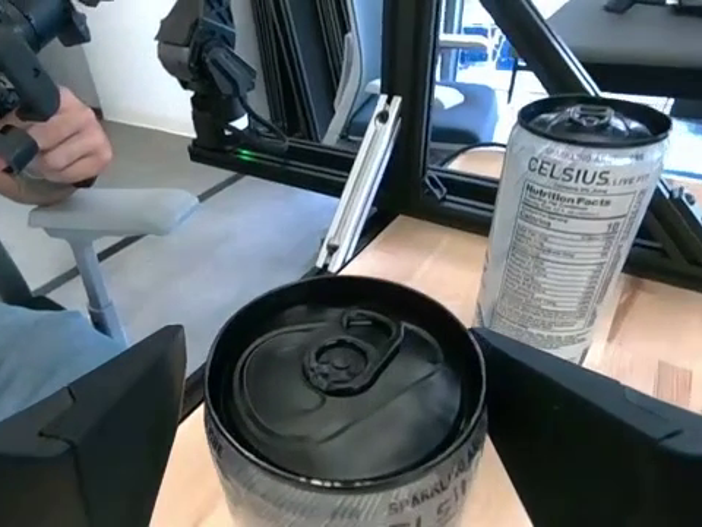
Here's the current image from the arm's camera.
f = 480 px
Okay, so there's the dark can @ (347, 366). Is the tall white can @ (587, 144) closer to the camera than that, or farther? Farther
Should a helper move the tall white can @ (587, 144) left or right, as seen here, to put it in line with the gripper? Left
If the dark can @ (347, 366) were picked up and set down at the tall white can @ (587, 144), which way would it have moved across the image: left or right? Right
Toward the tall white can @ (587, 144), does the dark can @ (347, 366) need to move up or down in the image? Up
